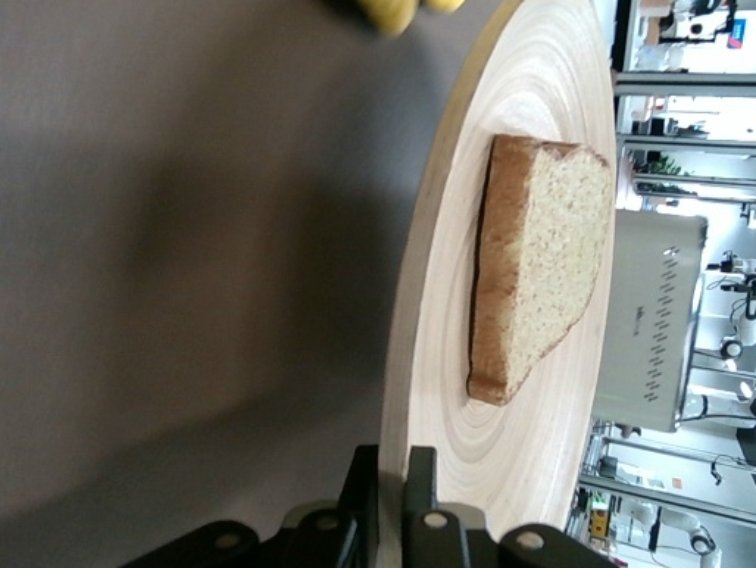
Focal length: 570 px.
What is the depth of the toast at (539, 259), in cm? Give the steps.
Physical span ≈ 9.5 cm
Endpoints: (522, 385), (556, 143)
Span in pixels = √((556 − 522)² + (385 − 143)²) = 244 px
Depth = focal length × physical span ÷ span in pixels = 570 × 9.5 ÷ 244 = 22.2 cm
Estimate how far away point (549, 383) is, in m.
0.318
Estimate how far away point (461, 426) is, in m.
0.222
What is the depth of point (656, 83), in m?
1.170
